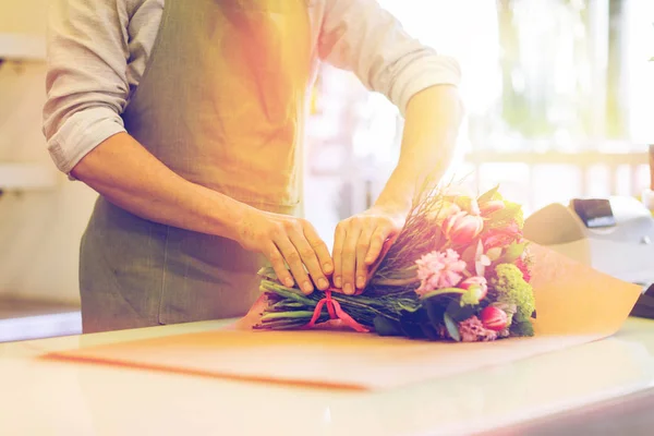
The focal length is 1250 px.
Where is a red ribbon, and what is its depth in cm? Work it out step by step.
Pixel: (335, 313)
Edge pixels: (316, 304), (368, 330)
Size in the image = √((368 − 316)² + (330 − 304)²) = 58 px
Actual size ≈ 8.9 cm
Depth = focal length × actual size ÷ size in the image = 1250 × 8.9 ÷ 58 = 191.8 cm
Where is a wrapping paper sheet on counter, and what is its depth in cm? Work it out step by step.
Pixel: (385, 359)
Edge pixels: (49, 354), (629, 311)
Size in the image = √((629 − 49)² + (354 − 311)²) = 582 px
Actual size ≈ 79.5 cm
Depth = focal length × actual size ÷ size in the image = 1250 × 79.5 ÷ 582 = 170.7 cm
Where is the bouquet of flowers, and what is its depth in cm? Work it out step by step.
Pixel: (431, 277)
Edge pixels: (254, 327), (529, 255)
Size in the image = √((529 − 254)² + (327 − 255)²) = 284 px
Actual size ≈ 41.2 cm
Depth = focal length × actual size ÷ size in the image = 1250 × 41.2 ÷ 284 = 181.3 cm
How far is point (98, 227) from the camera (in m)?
2.427
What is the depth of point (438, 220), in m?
1.833
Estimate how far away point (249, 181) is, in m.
2.434
